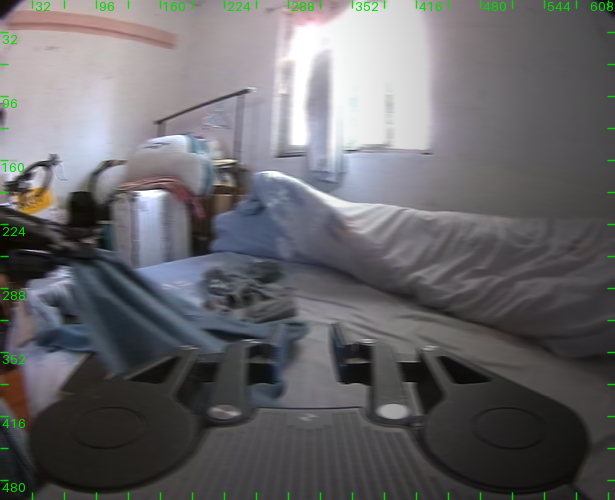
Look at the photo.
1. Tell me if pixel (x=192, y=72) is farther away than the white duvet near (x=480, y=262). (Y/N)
Y
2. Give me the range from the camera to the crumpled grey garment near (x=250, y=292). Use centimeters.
66.8 centimeters
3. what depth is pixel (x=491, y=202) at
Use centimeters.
109.0 centimeters
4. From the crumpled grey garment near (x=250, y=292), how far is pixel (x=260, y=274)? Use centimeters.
17.3 centimeters
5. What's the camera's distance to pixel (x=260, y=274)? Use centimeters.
83.8 centimeters
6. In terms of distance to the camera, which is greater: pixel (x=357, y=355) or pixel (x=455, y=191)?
pixel (x=455, y=191)
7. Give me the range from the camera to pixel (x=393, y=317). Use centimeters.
62.7 centimeters
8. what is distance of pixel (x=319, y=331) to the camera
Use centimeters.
55.3 centimeters
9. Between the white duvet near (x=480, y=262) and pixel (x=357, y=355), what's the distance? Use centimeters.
77.8 centimeters
